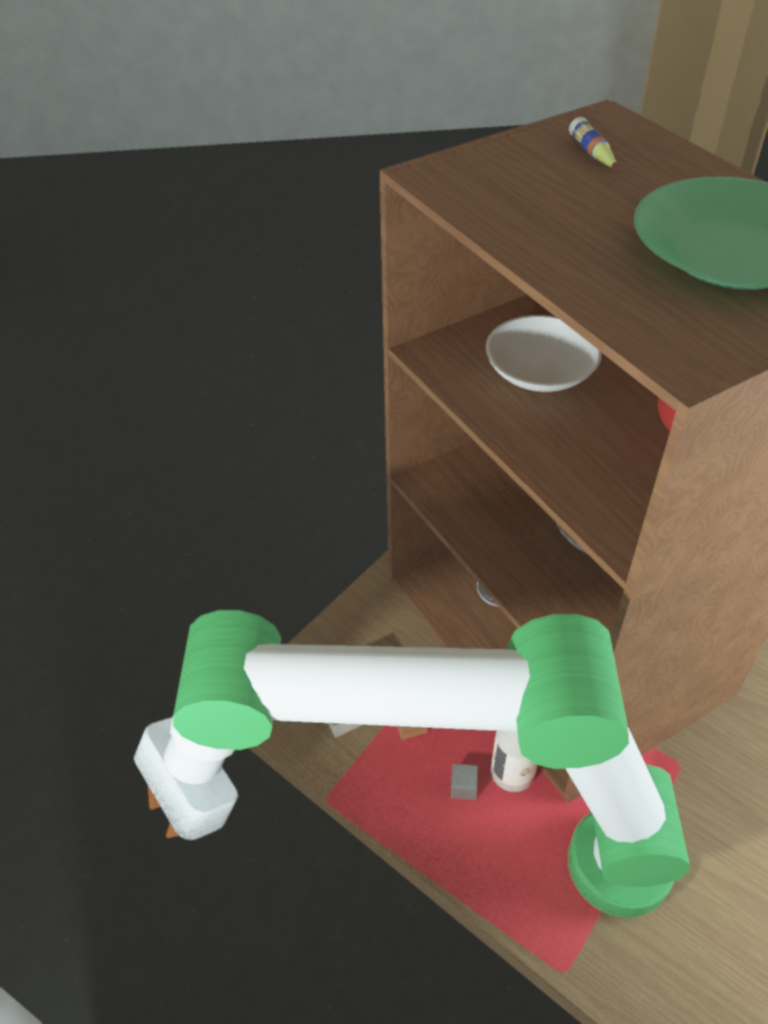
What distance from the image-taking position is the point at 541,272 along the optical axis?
681 mm

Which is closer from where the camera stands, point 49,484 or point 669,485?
point 669,485

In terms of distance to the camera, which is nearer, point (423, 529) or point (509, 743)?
point (509, 743)

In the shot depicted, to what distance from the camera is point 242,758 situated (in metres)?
1.778

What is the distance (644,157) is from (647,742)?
617 millimetres

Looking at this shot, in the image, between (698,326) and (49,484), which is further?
(49,484)

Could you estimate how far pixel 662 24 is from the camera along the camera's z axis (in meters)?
2.921

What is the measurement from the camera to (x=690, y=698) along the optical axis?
0.991 meters

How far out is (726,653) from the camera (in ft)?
3.135

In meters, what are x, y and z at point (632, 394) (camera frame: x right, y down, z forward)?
(0.242, -0.114, 0.873)

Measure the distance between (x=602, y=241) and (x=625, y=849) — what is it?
0.539 m

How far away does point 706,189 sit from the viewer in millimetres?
725

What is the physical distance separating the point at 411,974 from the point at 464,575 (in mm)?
755

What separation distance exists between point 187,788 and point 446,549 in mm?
544

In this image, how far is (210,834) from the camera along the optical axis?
2.710 feet

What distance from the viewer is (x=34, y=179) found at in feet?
11.185

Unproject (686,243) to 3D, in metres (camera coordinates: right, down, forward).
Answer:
(0.235, -0.208, 0.697)
